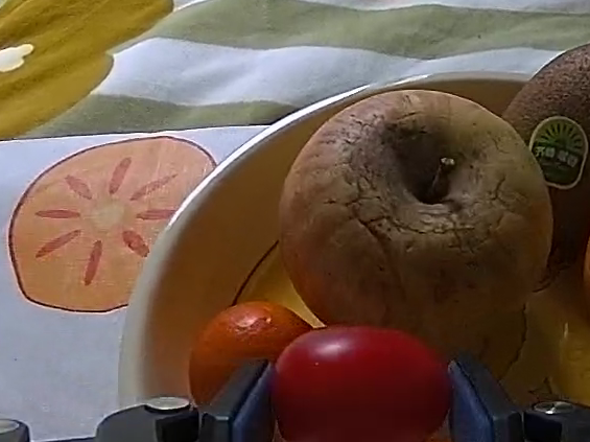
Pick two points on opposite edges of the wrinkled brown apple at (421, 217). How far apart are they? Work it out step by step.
Physical span ≈ 6.8 cm
Endpoints: (285, 180), (547, 252)
Span in pixels = √((547 - 285)² + (252 - 180)²) = 272 px
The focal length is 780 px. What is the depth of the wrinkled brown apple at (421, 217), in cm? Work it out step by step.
Depth = focal length · physical span / span in pixels = 780 · 6.8 / 272 = 19.5 cm
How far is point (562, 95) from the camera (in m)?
0.223
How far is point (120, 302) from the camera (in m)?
0.245
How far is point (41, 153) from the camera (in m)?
0.297
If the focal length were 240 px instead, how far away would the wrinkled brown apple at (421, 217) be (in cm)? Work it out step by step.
Depth = focal length · physical span / span in pixels = 240 · 6.8 / 272 = 6.0 cm
